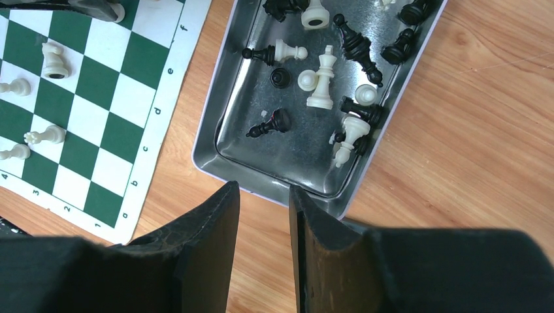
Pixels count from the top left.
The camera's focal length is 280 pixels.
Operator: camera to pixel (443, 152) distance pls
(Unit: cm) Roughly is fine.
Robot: 22 cm
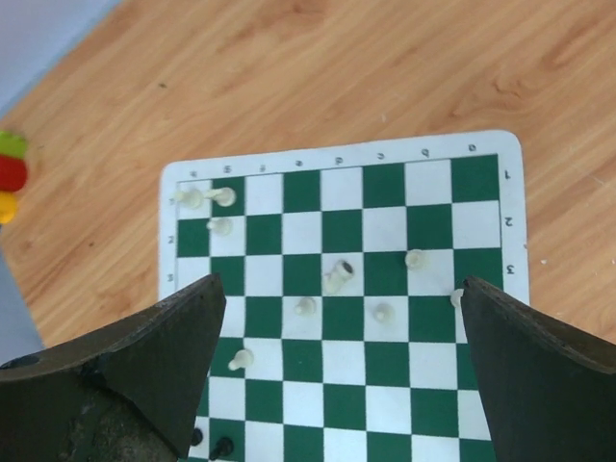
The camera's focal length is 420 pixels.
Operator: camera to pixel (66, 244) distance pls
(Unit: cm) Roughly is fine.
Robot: 47 cm
